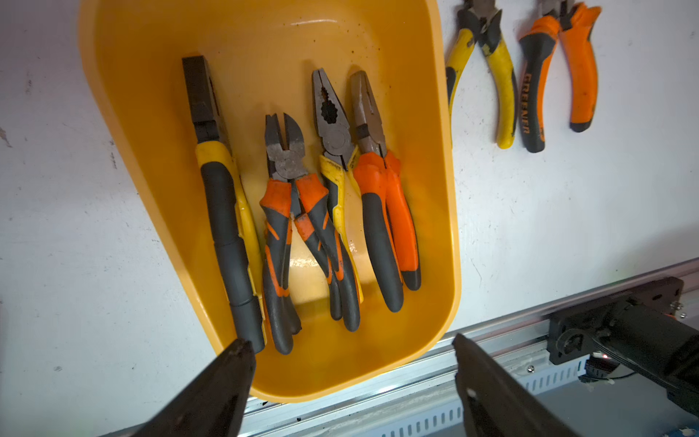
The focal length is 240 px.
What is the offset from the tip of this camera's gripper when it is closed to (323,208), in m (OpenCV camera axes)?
(-0.019, -0.055, 0.076)

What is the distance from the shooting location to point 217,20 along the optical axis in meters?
0.15

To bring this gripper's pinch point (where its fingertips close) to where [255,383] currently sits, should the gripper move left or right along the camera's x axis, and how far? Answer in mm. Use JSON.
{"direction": "left", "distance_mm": 62}

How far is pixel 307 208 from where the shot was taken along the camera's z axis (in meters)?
0.17

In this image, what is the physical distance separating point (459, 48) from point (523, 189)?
13.9 centimetres

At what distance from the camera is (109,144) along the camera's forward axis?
162mm

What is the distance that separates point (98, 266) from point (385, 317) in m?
0.22

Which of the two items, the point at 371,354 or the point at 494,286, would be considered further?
the point at 494,286

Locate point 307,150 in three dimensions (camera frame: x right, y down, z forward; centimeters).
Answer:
(-3.2, -4.5, 18.5)

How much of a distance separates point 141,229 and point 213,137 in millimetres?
93

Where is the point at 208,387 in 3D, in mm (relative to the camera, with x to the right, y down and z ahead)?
(-42, 48, 72)

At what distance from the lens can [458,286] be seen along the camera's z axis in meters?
0.17

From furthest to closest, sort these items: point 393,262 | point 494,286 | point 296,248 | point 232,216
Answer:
point 494,286 > point 296,248 > point 393,262 > point 232,216

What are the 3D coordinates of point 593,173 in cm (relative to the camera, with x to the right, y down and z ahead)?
(24.9, -4.0, 24.8)

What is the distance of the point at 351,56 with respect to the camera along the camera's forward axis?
0.574 ft

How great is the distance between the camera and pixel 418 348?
0.18 m

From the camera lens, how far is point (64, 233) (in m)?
0.17

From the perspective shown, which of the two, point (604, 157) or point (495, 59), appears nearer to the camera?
point (495, 59)

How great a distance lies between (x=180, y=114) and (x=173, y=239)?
7.1 cm

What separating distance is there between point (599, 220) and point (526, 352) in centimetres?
16.5

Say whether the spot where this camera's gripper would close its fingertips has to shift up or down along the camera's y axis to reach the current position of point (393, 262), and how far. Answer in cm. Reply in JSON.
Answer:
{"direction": "up", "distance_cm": 1.9}

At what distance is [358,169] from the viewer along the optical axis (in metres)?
0.17

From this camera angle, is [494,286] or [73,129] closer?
[73,129]

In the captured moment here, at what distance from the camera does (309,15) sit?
0.16m

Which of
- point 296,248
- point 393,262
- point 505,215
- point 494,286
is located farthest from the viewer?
point 494,286

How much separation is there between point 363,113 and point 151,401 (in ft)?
0.96

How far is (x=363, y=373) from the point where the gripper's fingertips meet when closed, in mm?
98
